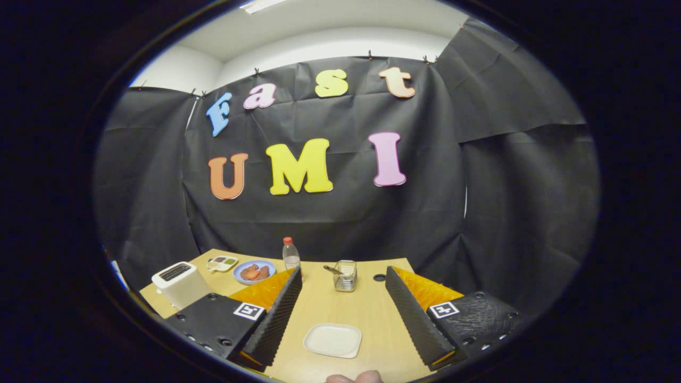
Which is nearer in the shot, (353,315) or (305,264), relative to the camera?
(353,315)

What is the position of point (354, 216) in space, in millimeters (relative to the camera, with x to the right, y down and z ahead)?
(46, 129, 879)

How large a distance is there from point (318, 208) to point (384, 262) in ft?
1.50

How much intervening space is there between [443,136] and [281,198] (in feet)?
3.19

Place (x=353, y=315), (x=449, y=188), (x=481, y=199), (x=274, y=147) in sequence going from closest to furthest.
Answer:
(x=353, y=315) < (x=481, y=199) < (x=449, y=188) < (x=274, y=147)

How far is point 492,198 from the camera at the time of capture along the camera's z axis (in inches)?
21.95

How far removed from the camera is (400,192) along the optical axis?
85.1 cm

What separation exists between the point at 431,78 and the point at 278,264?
60.18 inches

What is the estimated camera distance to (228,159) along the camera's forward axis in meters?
0.89

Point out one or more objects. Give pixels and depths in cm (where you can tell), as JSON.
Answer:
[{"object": "white rectangular tray", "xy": [332, 341]}, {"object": "wooden table", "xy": [372, 313], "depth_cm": 38.9}, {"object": "white toaster", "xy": [179, 282]}, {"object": "blue plate", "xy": [254, 272], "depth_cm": 59.9}, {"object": "wire holder", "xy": [345, 275]}, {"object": "small white dish", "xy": [223, 263], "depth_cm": 66.1}]

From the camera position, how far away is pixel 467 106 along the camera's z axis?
597mm

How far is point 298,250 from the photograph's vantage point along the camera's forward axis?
0.91 meters

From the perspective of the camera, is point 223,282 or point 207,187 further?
point 207,187

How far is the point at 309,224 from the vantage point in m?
0.90

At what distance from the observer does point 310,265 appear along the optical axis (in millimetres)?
753

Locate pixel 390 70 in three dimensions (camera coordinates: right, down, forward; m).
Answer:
(0.285, -0.901, 0.763)

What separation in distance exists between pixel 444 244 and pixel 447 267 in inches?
7.76

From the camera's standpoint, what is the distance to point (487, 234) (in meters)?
0.57
